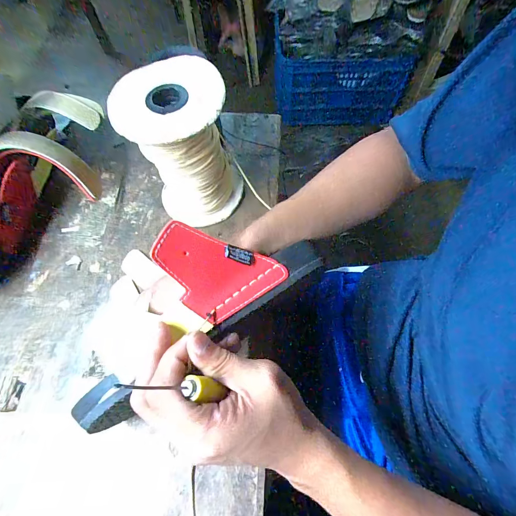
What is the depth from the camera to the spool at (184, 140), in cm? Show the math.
Edges: (152, 62), (216, 223)
True size across the view ≈ 18.5 cm
Size in pixels = √((216 - 152)² + (223 - 62)²) = 173 px
Focal length ≈ 310 px
Depth = focal length · true size / size in pixels = 310 · 18.5 / 173 = 33.2 cm
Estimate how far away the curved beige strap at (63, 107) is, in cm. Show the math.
Edges: (32, 95), (102, 118)
True size across the view ≈ 8.2 cm
Size in pixels = √((102 - 32)² + (118 - 95)²) = 74 px
Depth = focal length · true size / size in pixels = 310 · 8.2 / 74 = 34.4 cm
